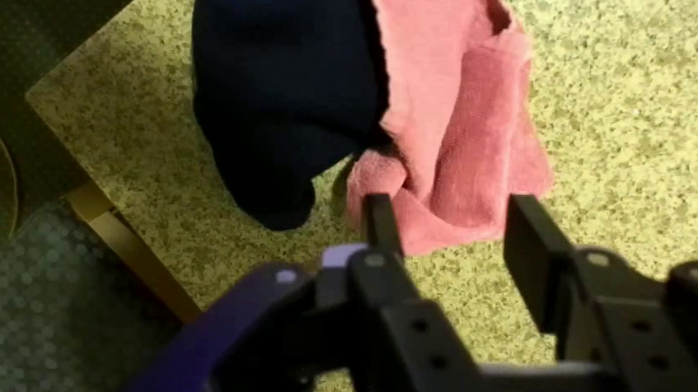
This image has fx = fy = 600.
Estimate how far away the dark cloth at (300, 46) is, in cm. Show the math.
Physical span ≈ 11.2 cm
Edge pixels: (193, 22), (383, 66)
Span in pixels = √((383 − 193)² + (66 − 22)²) = 195 px
Depth = focal length × physical span ÷ span in pixels = 600 × 11.2 ÷ 195 = 34.5 cm
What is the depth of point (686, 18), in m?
0.387
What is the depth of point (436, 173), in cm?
37.5
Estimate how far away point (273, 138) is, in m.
0.359
